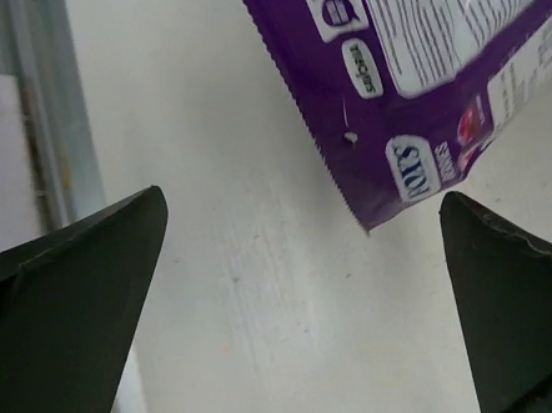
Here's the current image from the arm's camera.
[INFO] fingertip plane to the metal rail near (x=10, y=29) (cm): 17.7
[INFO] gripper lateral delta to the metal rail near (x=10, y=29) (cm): left: 19.8
